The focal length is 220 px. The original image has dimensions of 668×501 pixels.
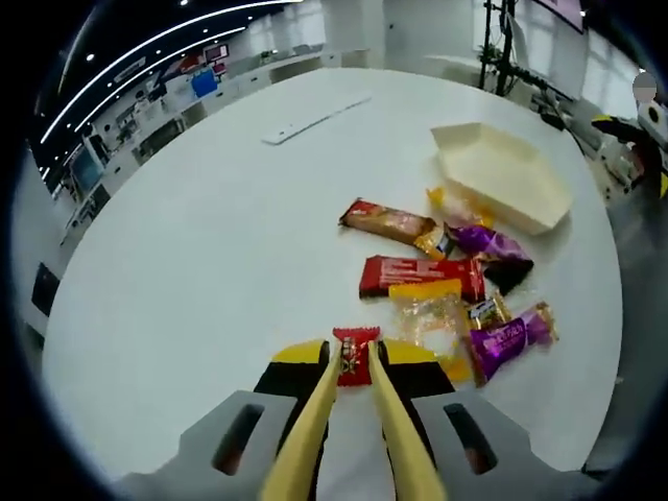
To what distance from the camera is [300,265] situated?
185 millimetres

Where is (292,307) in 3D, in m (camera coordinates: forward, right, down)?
(0.163, -0.044, 0.046)

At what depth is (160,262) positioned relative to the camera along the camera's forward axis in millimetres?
204

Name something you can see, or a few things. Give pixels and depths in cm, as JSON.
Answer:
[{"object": "small red candy", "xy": [354, 356], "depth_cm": 12.3}, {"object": "white worktop", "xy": [198, 251], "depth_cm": 20.7}, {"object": "cream container", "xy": [501, 173], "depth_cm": 23.2}]

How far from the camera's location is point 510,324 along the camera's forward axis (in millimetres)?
120

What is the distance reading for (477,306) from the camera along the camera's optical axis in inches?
5.45

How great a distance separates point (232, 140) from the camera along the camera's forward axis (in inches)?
15.08

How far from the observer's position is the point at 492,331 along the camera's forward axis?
12.1cm

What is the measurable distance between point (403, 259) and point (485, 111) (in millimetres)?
516

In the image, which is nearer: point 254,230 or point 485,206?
point 485,206

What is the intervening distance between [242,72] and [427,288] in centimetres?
407.2

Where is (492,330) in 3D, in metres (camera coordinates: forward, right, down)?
(0.122, 0.099, 0.057)

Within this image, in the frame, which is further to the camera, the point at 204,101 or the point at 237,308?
the point at 204,101

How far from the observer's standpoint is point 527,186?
8.49 inches

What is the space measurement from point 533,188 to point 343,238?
26.4 centimetres

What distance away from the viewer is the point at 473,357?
11.7cm

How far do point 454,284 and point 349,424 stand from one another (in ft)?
0.392
